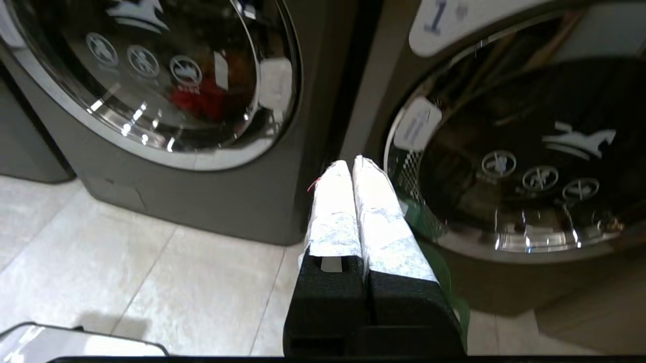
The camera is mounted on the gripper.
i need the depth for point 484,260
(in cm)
74.5 centimetres

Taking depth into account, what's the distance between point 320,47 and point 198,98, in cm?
27.0 centimetres

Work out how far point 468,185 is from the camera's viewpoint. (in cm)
60.0 centimetres

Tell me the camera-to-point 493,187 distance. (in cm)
59.2 centimetres

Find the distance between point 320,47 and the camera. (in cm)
49.3 centimetres

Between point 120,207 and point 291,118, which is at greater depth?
point 120,207

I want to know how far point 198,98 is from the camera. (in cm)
61.7 centimetres

